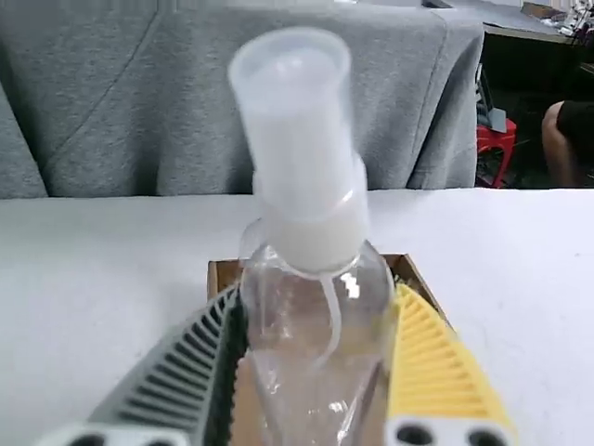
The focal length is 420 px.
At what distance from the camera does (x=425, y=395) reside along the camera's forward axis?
0.268ft

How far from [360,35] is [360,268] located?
0.385 metres

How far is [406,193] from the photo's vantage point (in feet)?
1.819

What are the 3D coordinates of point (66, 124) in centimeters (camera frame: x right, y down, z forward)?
(-23.6, -10.5, 43.0)

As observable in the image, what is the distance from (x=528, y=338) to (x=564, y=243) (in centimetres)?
19.2

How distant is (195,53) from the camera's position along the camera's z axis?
393 mm

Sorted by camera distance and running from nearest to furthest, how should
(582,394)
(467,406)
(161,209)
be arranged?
(467,406)
(582,394)
(161,209)

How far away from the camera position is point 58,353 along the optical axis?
0.319 meters

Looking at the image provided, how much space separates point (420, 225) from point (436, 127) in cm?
12.5

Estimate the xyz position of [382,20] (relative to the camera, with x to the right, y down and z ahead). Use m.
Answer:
(0.087, -0.210, 0.427)

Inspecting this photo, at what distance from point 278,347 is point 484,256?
1.358 feet

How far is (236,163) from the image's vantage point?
0.487 m

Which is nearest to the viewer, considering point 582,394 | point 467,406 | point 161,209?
point 467,406

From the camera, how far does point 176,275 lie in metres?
0.393

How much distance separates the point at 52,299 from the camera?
361mm

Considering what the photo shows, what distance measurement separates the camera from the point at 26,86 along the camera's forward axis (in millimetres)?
407

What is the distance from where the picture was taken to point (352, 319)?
4.10 inches

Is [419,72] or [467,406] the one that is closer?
[467,406]

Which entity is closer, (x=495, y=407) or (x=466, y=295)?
(x=495, y=407)

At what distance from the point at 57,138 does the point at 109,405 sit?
436 millimetres

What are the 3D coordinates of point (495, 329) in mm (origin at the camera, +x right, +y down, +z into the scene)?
(178, 91, 380)

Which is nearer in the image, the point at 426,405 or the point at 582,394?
the point at 426,405

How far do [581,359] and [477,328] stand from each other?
91 millimetres
